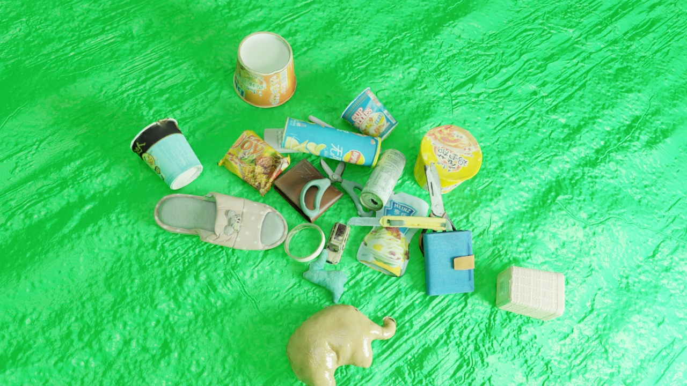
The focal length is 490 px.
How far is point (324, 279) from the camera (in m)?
0.988
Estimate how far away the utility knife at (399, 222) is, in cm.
103.4
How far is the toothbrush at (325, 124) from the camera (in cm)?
114.7
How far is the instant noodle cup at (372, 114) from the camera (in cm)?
113.7
